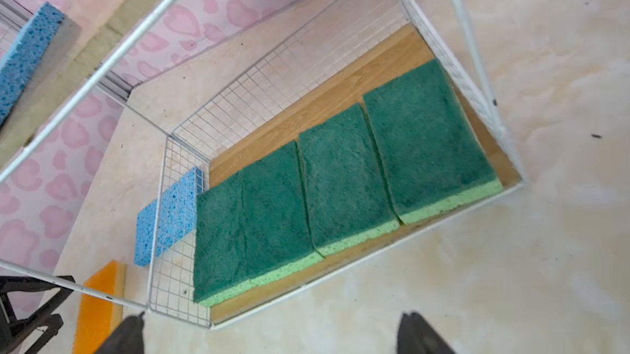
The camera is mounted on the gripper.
Question: If the green sponge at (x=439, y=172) is the target, which direction of camera turn would correct the aim, right or left?
Answer: right

Question: I want a half-size crop that includes the green sponge. Which half do I discard, right or left?
Answer: left

